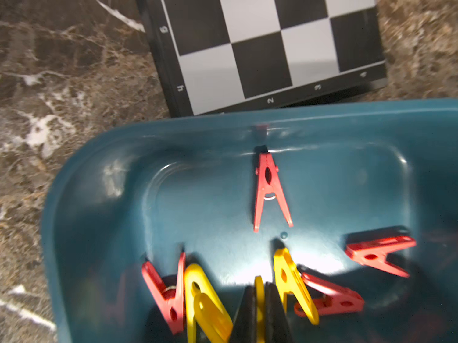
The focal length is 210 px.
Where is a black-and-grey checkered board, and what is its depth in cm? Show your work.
Location: (269, 47)
Opposite edges: (154, 58), (380, 38)
Size in the image = sqrt((380 - 154)^2 + (58 - 38)^2) = 227 px
True size: about 14.2 cm
Distance = focal length * true size / size in the image = 210 * 14.2 / 227 = 13.1 cm
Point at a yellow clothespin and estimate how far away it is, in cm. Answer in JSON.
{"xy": [260, 290], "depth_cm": 9.1}
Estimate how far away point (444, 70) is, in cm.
17.0
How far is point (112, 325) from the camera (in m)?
0.122
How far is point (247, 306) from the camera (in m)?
0.077
